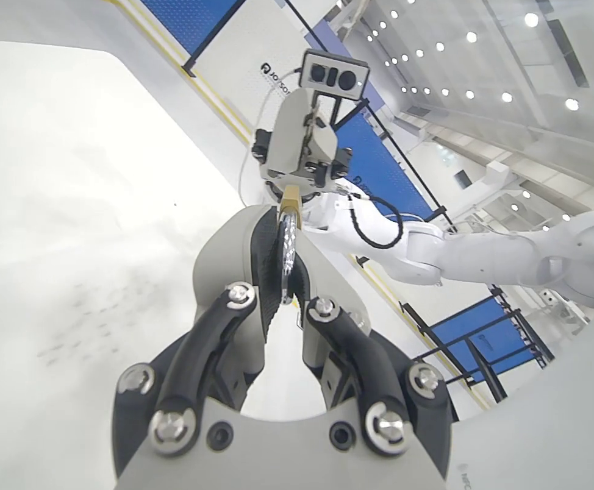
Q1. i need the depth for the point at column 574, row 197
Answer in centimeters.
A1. The point at column 574, row 197 sits about 515.0 centimeters away.

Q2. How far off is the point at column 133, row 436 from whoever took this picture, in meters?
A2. Its depth is about 0.064 meters.

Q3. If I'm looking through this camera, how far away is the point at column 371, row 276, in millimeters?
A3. It's roughly 3970 millimeters from the lens.

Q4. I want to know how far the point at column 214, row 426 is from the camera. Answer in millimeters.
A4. Estimated at 63 millimeters.

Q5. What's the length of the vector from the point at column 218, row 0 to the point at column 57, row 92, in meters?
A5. Roughly 2.815 meters in a straight line.

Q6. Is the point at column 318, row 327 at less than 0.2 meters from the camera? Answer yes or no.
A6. yes

